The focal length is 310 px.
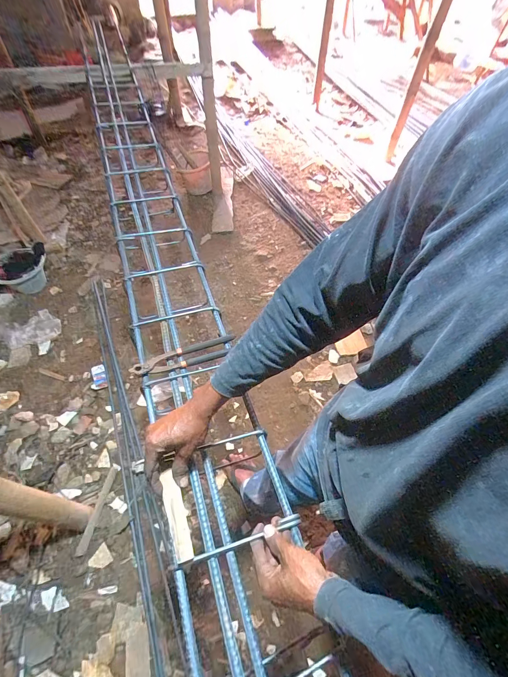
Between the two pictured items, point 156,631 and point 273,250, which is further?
point 273,250

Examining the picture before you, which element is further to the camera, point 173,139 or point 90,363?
point 173,139

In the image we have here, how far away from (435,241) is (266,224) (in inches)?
70.26

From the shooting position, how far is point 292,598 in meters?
0.401

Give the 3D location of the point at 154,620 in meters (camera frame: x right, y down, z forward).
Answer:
(-0.324, 0.922, 1.023)

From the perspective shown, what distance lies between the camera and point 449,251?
0.768 feet

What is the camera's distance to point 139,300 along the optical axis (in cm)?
161.5

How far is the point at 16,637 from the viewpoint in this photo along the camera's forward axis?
988mm

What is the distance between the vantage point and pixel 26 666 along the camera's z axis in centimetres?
95.7

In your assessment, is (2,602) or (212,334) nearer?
(2,602)

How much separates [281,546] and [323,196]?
7.003ft

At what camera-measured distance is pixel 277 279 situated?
1.723m

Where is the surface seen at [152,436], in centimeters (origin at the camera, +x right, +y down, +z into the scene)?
(-15.7, 15.1, 48.4)

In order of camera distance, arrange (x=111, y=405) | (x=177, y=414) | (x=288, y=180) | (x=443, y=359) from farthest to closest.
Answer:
(x=288, y=180)
(x=111, y=405)
(x=177, y=414)
(x=443, y=359)

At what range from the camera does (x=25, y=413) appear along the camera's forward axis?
4.496 feet

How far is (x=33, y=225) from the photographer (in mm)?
1814

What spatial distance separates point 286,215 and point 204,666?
2057mm

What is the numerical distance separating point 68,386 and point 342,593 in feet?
4.675

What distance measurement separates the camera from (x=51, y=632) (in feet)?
3.292

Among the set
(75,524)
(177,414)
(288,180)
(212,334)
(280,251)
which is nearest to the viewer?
(177,414)

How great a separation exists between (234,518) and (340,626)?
0.873 meters

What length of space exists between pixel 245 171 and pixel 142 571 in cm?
227.0

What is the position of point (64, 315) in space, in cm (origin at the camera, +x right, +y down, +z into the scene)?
(-98.6, -12.0, 163.4)
